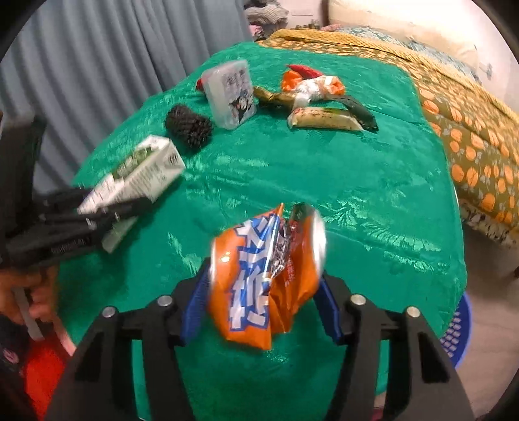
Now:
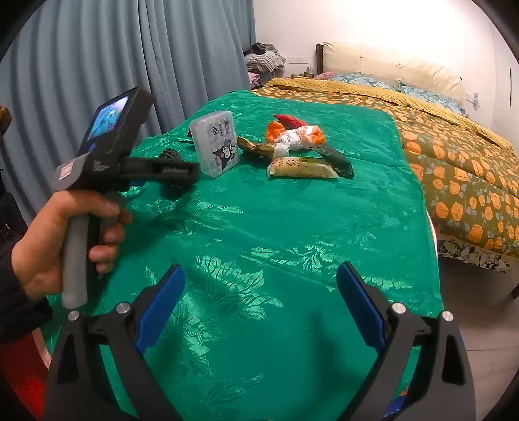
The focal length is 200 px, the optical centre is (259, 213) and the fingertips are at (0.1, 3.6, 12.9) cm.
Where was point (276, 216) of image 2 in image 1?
[304, 169]
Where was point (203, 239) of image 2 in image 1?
[228, 197]
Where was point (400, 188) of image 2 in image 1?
[423, 147]
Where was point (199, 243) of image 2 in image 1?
[225, 202]
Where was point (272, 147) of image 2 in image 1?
[293, 96]
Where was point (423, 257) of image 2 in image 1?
[449, 221]
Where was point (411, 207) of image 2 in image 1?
[435, 168]
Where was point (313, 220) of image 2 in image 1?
[343, 174]
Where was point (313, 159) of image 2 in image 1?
[336, 110]
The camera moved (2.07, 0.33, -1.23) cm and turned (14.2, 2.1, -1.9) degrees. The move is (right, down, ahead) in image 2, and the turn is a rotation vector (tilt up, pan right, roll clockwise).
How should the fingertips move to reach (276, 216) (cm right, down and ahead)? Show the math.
Match in image 1: (304, 169)
Lens distortion: too large to triangulate
Depth by eye ≈ 21.2 cm
Right of the camera = (x − centre x) × depth ÷ focal length = (276 − 259) × 21.2 ÷ 200 = 1.8 cm
Down from the camera = (y − centre y) × depth ÷ focal length = (216 − 213) × 21.2 ÷ 200 = 0.3 cm
Offset = (right, down, depth) − fingertips = (1.8, 0.3, 21.2) − (0.1, 3.6, 12.9) = (1.7, -3.3, 8.3) cm
Between the fingers? no
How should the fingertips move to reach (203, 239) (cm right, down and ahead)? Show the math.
Match in image 1: (228, 197)
Lens distortion: too large to triangulate
Depth by eye ≈ 19.3 cm
Right of the camera ≈ -5.6 cm
Down from the camera ≈ 2.6 cm
Offset = (right, down, depth) − fingertips = (-5.6, 2.6, 19.3) − (0.1, 3.6, 12.9) = (-5.7, -1.0, 6.4) cm
Between the fingers? no
